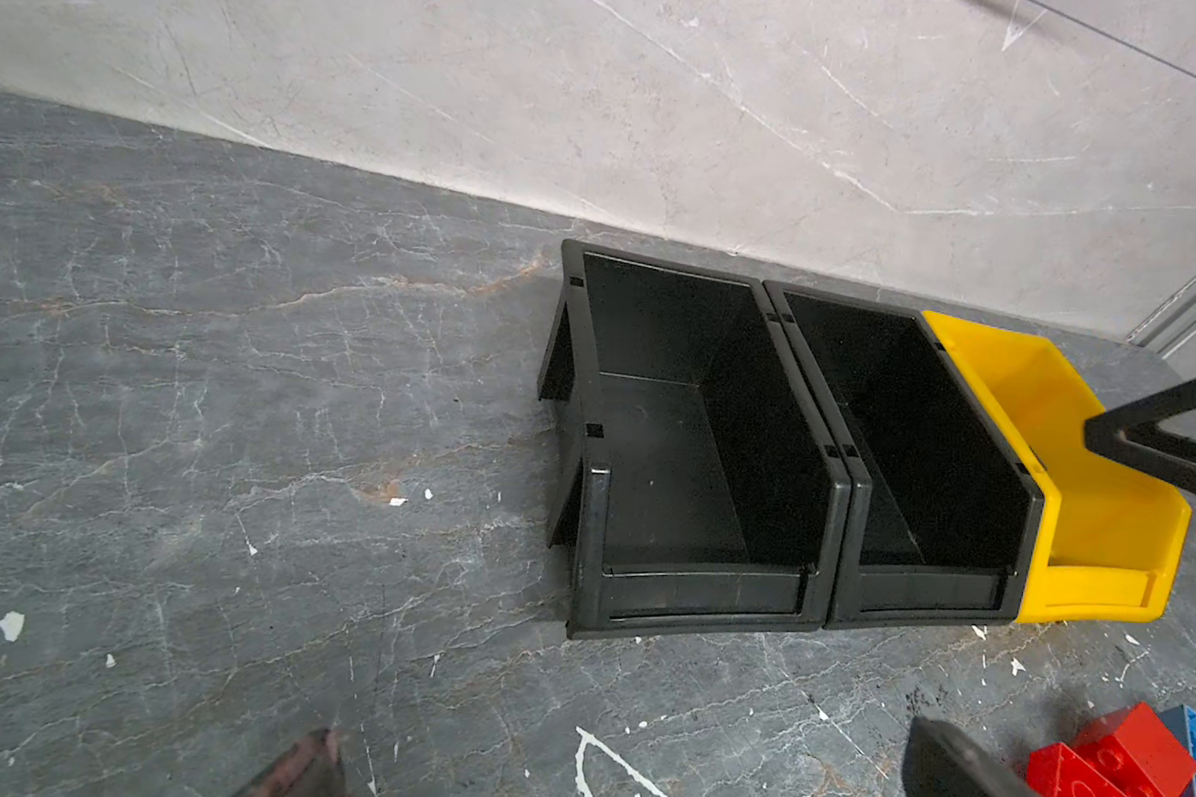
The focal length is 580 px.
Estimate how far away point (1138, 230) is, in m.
0.619
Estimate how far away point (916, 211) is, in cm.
55.7
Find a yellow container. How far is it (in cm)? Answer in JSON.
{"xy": [1115, 517], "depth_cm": 36.0}
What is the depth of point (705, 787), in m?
0.234
